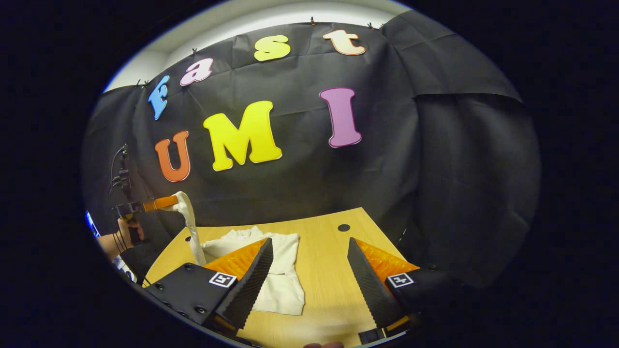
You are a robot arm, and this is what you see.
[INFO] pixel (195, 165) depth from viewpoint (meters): 0.64
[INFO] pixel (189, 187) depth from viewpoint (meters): 0.68
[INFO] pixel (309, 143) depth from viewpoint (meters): 0.65
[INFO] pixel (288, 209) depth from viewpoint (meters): 0.75
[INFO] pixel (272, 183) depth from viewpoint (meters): 0.70
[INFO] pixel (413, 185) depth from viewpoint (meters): 0.69
